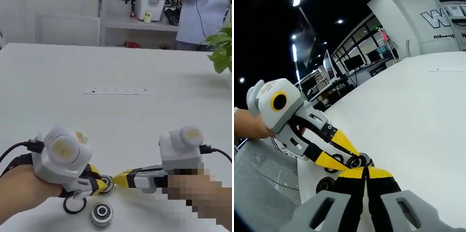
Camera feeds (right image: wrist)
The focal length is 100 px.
### If you measured straight from the small metal wheel at <361, 160> to the surface at <382, 106> with a ruler, what would you get?
A string stretched from the small metal wheel at <361, 160> to the surface at <382, 106> would measure 18.2 centimeters.

### Give the 3D distance separating the surface at <314, 158> and the surface at <377, 61>.
The straight-line distance between the surface at <314, 158> and the surface at <377, 61> is 240.1 centimeters.

### How far off is the surface at <382, 106> from whoever took this picture?
The surface at <382, 106> appears at a camera distance of 27.6 centimeters.

### For the small metal wheel at <361, 160> and the surface at <424, 170>, whose distance to the camera is larger?
As for the small metal wheel at <361, 160> and the surface at <424, 170>, the farther away is the small metal wheel at <361, 160>.

### How far is the surface at <424, 170> to the surface at <376, 117>?
A string stretched from the surface at <424, 170> to the surface at <376, 117> would measure 17.3 centimeters.

### The surface at <359, 81> vs the surface at <377, 128>: is the first one nearer the camera? Yes or no?
No.

